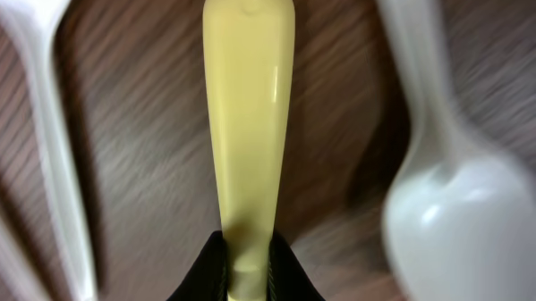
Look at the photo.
Prompt: To bring the white spoon at (459, 223) into the middle of the view after focusing on the yellow spoon at (248, 7), should I tell the operator to pan right or left?
Response: Right.

Prompt: If the robot finishes with the yellow spoon at (248, 7) and moves on to the white spoon at (459, 223), is its sideways motion in the image to the left or right?
Response: Right.

Prompt: Turn the image upside down: which of the yellow spoon at (248, 7) or the white spoon at (459, 223) would now appear higher?
Response: The white spoon.

